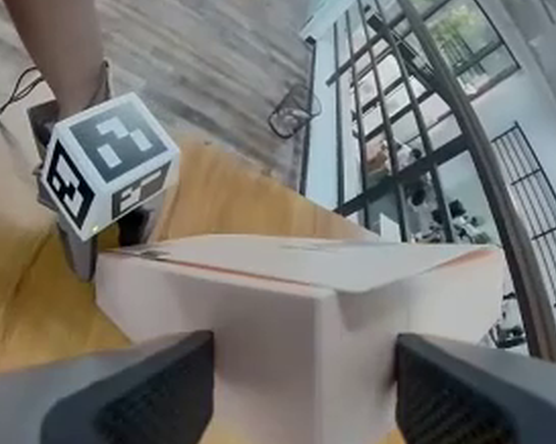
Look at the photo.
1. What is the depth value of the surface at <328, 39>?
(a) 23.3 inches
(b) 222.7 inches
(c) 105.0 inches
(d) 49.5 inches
c
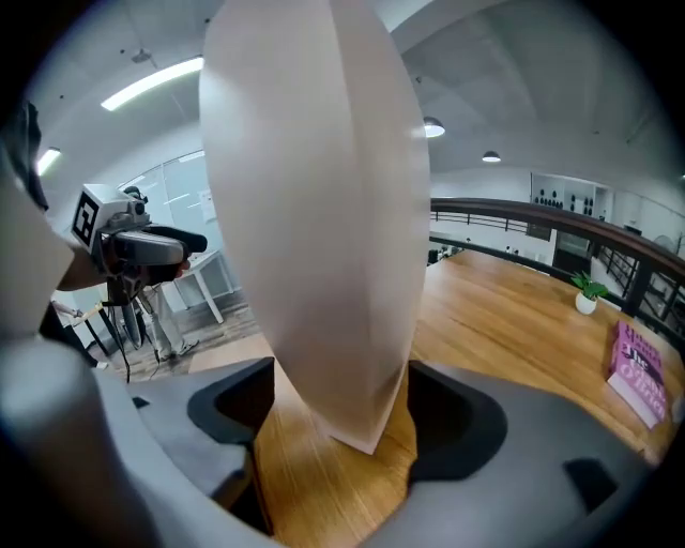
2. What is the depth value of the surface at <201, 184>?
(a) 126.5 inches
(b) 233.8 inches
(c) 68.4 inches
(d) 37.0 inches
c
